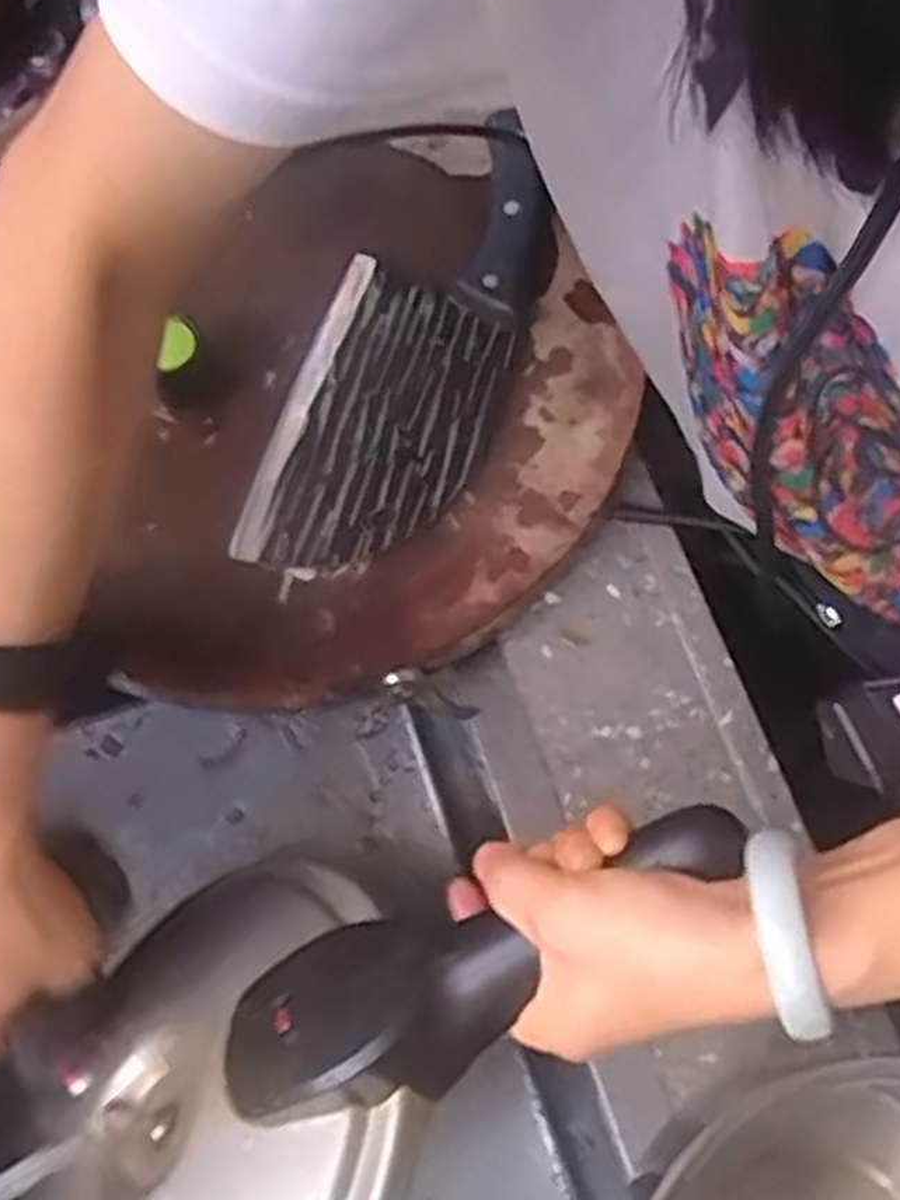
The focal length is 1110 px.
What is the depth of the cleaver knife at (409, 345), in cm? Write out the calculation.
Edges: (511, 113), (321, 577)
Actual size across the line of sight ~ 22.7 cm
Apparent size = sqrt((511 - 321)**2 + (577 - 113)**2) = 501 px
Distance = focal length * actual size / apparent size = 1110 * 22.7 / 501 = 50.3 cm
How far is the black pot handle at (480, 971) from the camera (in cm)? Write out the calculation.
Edges: (225, 1057), (740, 875)
Actual size across the line of sight ~ 18.8 cm
Apparent size = sqrt((740 - 225)**2 + (1057 - 875)**2) = 546 px
Distance = focal length * actual size / apparent size = 1110 * 18.8 / 546 = 38.2 cm
